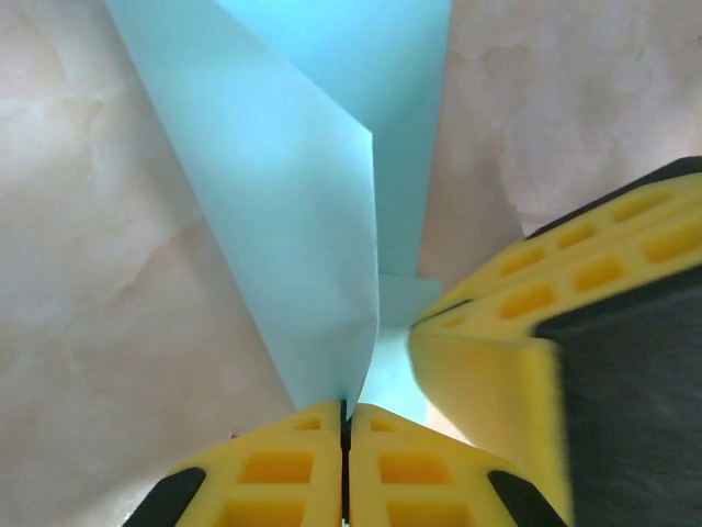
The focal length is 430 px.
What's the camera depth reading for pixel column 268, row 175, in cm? 9.6 centimeters
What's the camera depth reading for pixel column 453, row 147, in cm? 11.9 centimeters
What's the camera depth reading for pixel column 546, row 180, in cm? 13.4 centimeters
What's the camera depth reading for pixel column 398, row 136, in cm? 11.2 centimeters
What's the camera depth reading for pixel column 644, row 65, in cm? 14.6 centimeters
